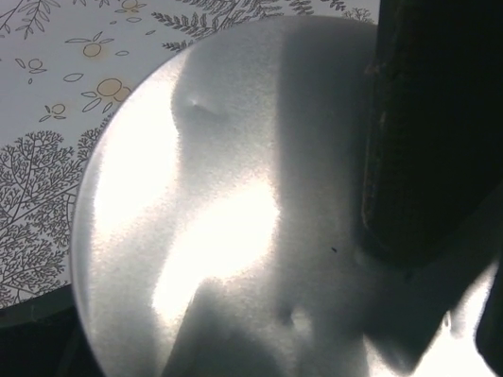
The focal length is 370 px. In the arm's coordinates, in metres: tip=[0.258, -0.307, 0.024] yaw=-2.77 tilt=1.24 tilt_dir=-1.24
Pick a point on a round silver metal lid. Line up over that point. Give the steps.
Round silver metal lid: pixel (225, 285)
Spot straight below the gripper: (291, 249)
Offset right in the picture ~ -0.019 m
Offset up in the picture ~ -0.028 m
Picture right, in the arm's axes = (cos(yaw), sin(yaw)) = (cos(-2.77), sin(-2.77)) = (-0.932, -0.363)
Picture up, in the arm's axes = (-sin(yaw), cos(yaw)) = (0.363, -0.932)
Move = offset right * picture right + offset up * picture up = -0.019 * (-0.932, -0.363) + (-0.028) * (0.363, -0.932) = (0.008, 0.033) m
New position = tip + move = (0.258, -0.307) + (0.008, 0.033) = (0.266, -0.274) m
Distance to move = sqrt(0.008**2 + 0.033**2) = 0.034 m
Already lined up (within 0.02 m)? 0.034 >= 0.02, so no
